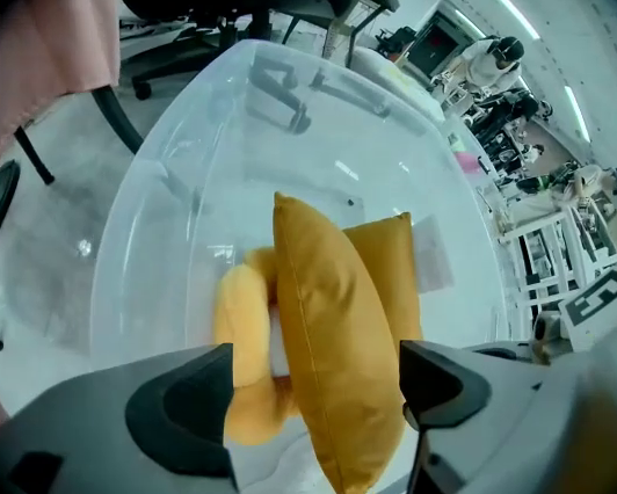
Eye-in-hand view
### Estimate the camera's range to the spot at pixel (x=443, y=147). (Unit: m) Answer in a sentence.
In this image, the depth of the spot at pixel (x=443, y=147) is roughly 0.295 meters.

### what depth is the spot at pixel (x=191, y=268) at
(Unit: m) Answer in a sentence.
The range from the camera to the spot at pixel (x=191, y=268) is 0.315 meters.

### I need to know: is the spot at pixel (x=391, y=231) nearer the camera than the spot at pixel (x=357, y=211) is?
yep

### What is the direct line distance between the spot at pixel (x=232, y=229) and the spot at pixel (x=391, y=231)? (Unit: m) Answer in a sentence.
The distance separating the spot at pixel (x=232, y=229) and the spot at pixel (x=391, y=231) is roughly 0.336 meters.

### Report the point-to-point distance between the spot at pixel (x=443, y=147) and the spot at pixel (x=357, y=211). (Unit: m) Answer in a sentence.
The vector from the spot at pixel (x=443, y=147) to the spot at pixel (x=357, y=211) has a length of 0.281 meters.

